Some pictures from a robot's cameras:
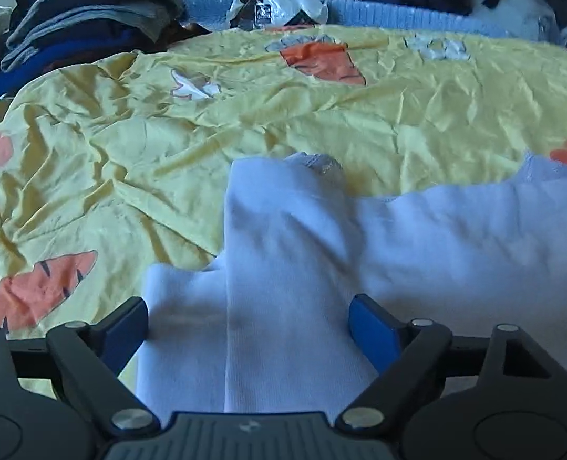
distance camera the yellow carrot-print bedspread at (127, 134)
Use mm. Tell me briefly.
Approximately 305 mm.
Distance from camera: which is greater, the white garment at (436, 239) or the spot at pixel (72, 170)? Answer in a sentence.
The spot at pixel (72, 170) lies farther out.
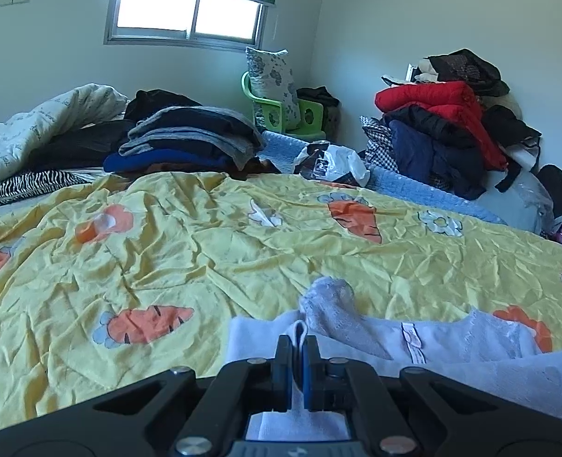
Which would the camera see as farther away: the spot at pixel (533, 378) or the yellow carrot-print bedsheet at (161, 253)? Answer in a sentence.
The yellow carrot-print bedsheet at (161, 253) is further away.
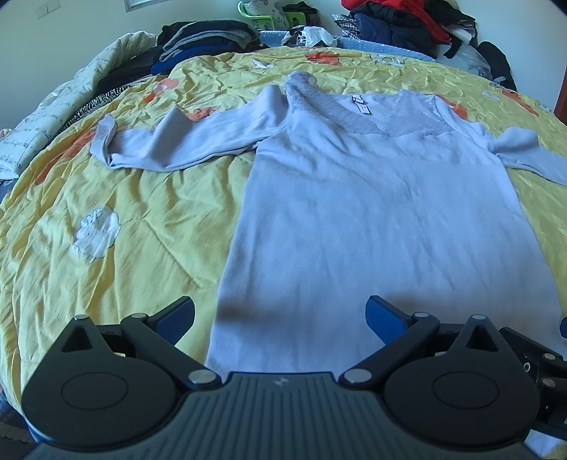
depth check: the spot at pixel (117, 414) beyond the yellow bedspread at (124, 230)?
No
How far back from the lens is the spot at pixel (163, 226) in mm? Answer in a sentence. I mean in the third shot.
Its depth is about 222 mm.
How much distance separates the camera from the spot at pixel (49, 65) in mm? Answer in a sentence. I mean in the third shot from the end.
The spot at pixel (49, 65) sits about 456 mm away.
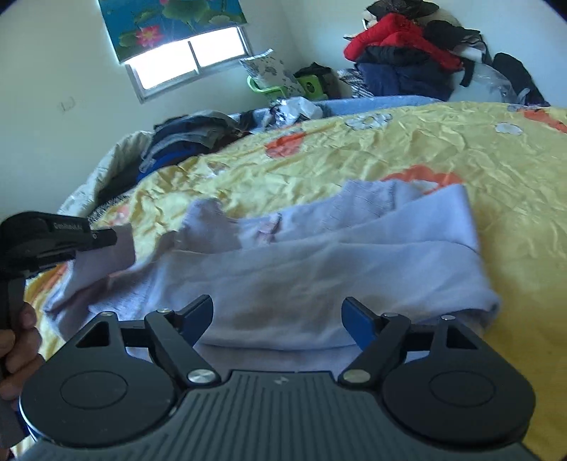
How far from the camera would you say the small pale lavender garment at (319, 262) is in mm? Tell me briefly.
Close to 206 mm.
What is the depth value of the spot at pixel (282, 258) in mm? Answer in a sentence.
It's 230 mm away.
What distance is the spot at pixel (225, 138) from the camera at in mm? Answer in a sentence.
That's 710 mm.
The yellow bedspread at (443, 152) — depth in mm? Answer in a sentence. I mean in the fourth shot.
The yellow bedspread at (443, 152) sits about 302 mm away.
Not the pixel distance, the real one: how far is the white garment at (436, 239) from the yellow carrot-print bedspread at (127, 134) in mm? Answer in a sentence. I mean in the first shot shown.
That's roughly 252 mm.
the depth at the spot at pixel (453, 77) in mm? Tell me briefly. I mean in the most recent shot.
1060 mm, roughly.
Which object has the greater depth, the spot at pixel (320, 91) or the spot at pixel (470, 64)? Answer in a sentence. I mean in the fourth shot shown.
The spot at pixel (320, 91) is further.
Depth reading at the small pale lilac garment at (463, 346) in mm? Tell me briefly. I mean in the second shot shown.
Approximately 307 mm.
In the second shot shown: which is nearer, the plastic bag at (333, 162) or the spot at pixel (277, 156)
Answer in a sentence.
The closer one is the plastic bag at (333, 162).
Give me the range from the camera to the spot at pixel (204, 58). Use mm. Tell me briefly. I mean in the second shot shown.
About 2060 mm from the camera.
